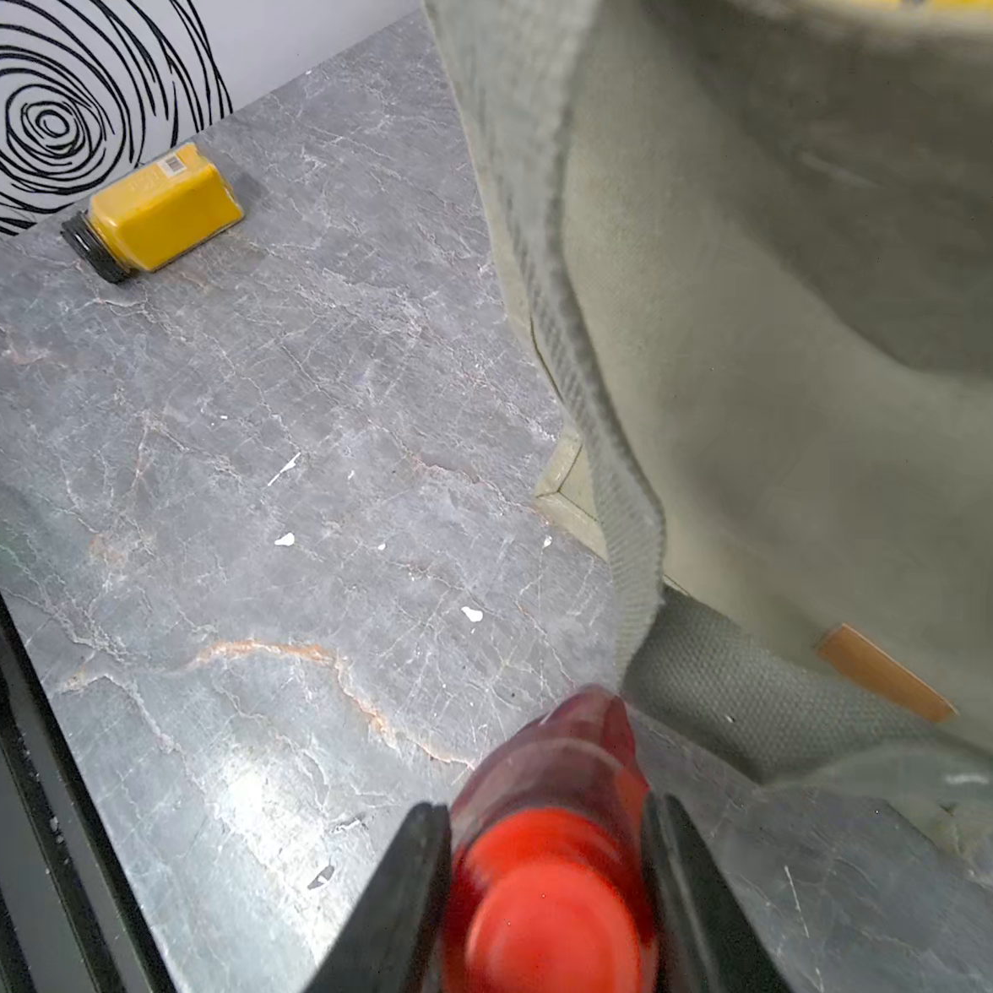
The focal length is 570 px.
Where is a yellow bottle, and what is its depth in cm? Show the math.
Pixel: (144, 219)
Opposite edges: (83, 256), (220, 176)
Size in pixels = sqrt((220 - 83)^2 + (256 - 176)^2) = 159 px
Real size: about 10.5 cm
Distance = focal length * real size / size in pixels = 570 * 10.5 / 159 = 37.6 cm
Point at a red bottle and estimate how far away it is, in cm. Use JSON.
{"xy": [550, 916], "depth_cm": 6.7}
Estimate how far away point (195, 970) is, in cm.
24.1
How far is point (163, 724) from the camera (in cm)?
28.4
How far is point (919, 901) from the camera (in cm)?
23.6
